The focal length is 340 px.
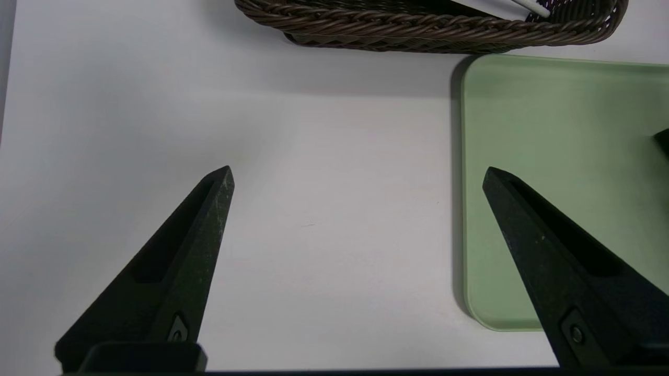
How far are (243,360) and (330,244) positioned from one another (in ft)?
0.420

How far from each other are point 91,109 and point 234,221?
17.1 cm

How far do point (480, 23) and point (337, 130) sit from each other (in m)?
0.148

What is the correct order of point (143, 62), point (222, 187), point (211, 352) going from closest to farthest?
point (222, 187) → point (211, 352) → point (143, 62)

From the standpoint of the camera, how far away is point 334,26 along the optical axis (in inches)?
9.19

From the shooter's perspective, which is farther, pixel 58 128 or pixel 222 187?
pixel 58 128

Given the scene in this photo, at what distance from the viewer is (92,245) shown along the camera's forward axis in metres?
0.299

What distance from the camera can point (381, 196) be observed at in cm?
32.4

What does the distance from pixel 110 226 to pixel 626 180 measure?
0.508 metres

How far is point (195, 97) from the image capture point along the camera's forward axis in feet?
1.051

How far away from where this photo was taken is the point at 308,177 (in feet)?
1.051

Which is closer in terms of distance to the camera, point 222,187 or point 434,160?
point 222,187

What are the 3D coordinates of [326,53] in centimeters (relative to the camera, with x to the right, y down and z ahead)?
(-0.7, -13.7, 33.5)

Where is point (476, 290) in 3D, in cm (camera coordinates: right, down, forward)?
(13.6, 9.5, 31.9)

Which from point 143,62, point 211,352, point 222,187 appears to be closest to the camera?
point 222,187

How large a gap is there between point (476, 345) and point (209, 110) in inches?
13.27

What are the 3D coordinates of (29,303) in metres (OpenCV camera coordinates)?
(-0.264, 0.098, 0.290)

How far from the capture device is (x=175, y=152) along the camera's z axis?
0.313 m

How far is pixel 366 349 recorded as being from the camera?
0.307m

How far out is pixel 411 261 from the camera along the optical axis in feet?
1.047

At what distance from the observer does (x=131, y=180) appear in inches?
12.10

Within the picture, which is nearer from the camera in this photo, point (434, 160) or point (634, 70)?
point (434, 160)
